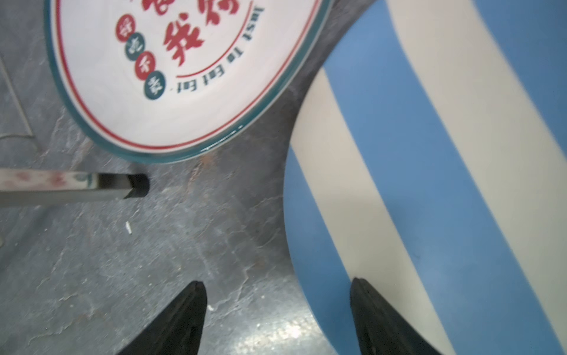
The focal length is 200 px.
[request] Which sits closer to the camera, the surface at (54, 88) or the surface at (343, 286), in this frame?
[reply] The nearer one is the surface at (343, 286).
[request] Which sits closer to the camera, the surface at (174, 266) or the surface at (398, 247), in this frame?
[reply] The nearer one is the surface at (398, 247).
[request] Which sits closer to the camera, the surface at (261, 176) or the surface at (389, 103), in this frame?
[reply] The nearer one is the surface at (389, 103).
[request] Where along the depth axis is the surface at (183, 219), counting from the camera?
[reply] 13.1 centimetres from the camera.
